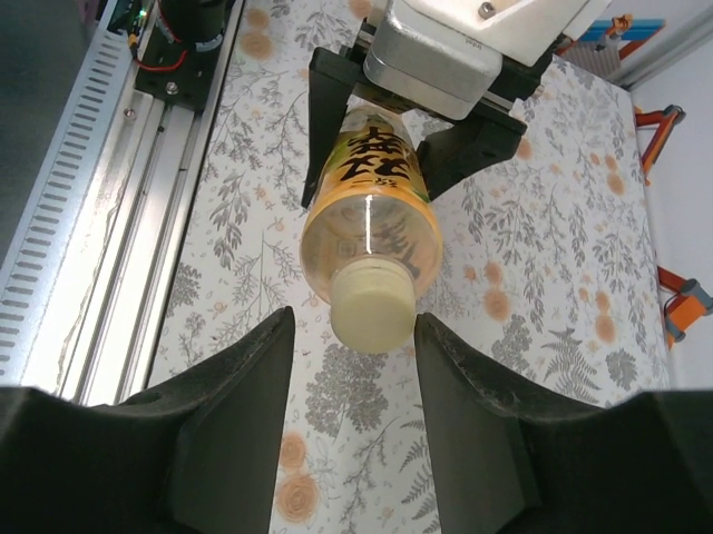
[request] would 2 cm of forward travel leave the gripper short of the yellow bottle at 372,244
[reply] yes
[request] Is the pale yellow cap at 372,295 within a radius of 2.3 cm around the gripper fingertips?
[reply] yes
